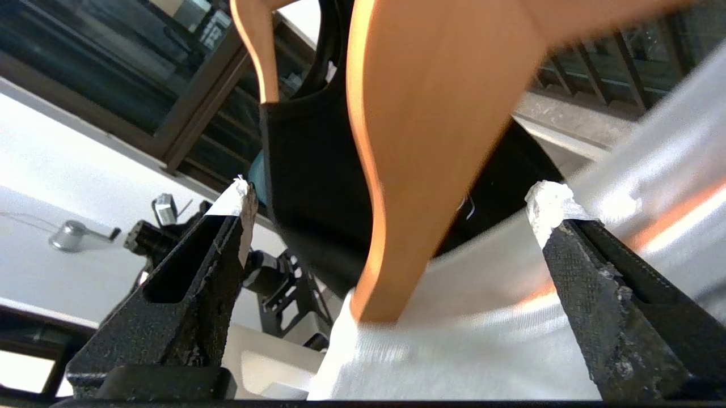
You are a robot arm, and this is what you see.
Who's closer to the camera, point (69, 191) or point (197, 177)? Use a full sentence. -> In the depth comparison of point (69, 191) and point (197, 177), the closer one is point (69, 191).
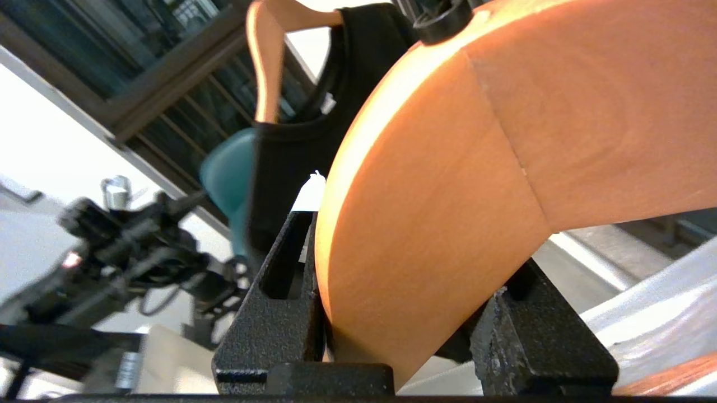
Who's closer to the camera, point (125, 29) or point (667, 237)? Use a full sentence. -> In the depth comparison of point (125, 29) and point (667, 237), the closer one is point (667, 237).
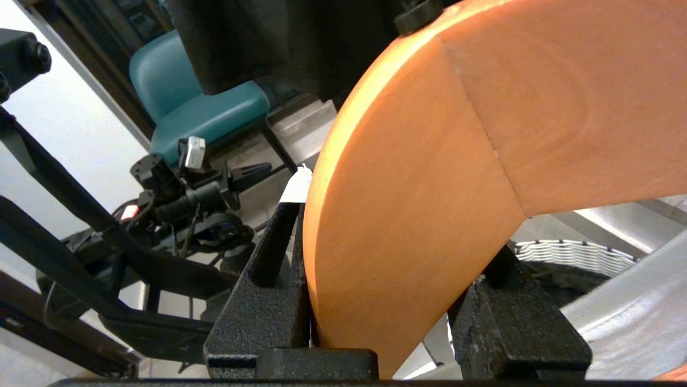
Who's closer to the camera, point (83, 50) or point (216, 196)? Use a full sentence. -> In the depth comparison of point (83, 50) and point (216, 196), the closer one is point (216, 196).
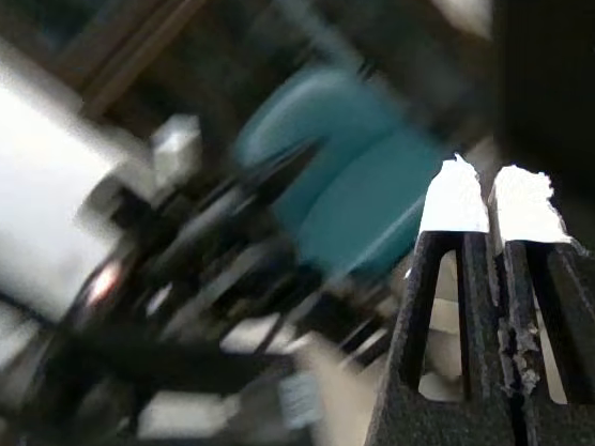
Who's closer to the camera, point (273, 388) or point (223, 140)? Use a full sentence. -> In the depth comparison of point (273, 388) and point (223, 140), the closer one is point (273, 388).
